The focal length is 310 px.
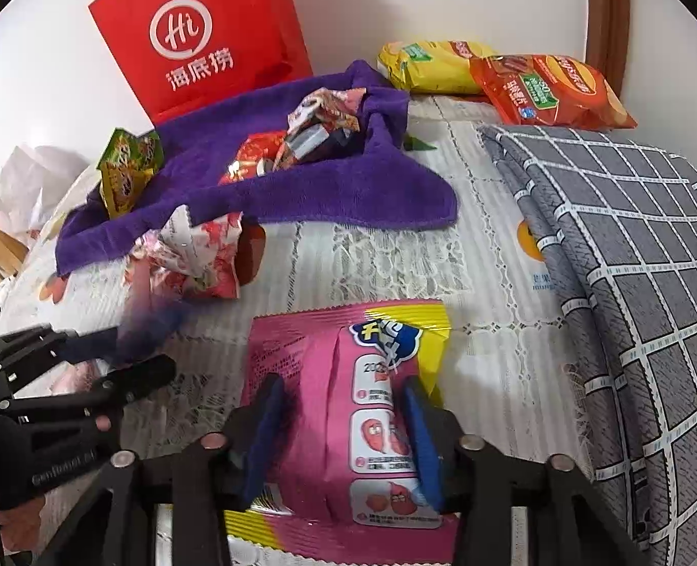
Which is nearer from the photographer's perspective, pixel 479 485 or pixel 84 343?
pixel 479 485

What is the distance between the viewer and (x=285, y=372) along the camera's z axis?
126 mm

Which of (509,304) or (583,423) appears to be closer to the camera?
(583,423)

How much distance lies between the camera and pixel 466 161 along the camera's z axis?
22.7 cm

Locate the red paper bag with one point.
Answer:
[204,37]

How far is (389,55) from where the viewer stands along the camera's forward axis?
1.017ft

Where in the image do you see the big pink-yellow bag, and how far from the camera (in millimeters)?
(366,399), 99 millimeters

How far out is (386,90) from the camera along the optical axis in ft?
0.759

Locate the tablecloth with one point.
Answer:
(489, 272)

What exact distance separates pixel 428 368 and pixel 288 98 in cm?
32.9

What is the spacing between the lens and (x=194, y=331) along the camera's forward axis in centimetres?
17.4

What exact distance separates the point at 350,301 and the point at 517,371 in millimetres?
94

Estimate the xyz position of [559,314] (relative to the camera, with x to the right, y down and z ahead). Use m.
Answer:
(0.114, 0.015, 0.142)

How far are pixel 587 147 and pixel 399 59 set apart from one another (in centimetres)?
22.1

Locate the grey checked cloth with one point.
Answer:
(643, 272)

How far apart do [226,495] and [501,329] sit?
0.459ft

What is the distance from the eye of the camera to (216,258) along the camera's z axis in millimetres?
185

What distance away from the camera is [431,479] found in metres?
0.069

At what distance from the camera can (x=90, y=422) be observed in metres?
0.087

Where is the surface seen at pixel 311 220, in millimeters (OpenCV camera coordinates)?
(-24, -41, 200)

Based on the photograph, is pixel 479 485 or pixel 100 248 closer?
pixel 479 485
